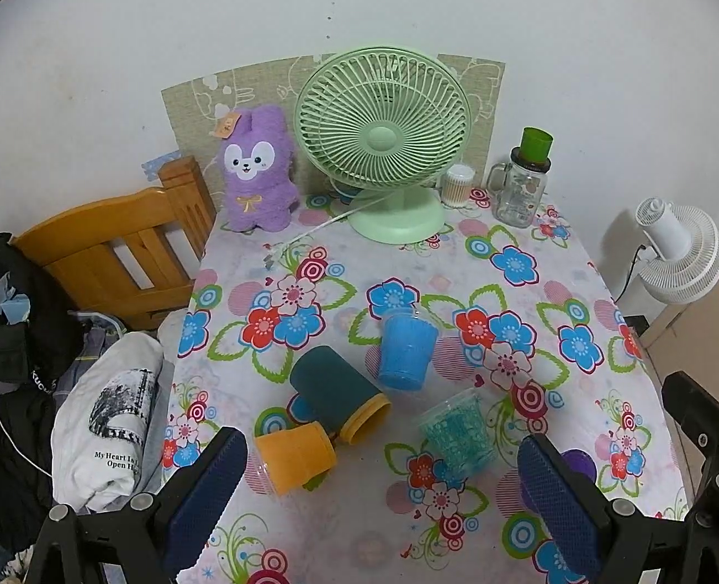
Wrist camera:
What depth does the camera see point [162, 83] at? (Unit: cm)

43.8 cm

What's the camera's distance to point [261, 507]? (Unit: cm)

31.0 cm

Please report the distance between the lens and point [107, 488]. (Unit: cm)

38.6 cm

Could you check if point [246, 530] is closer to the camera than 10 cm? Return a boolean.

false

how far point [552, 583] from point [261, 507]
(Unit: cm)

34.7 cm

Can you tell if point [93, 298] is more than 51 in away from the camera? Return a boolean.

false

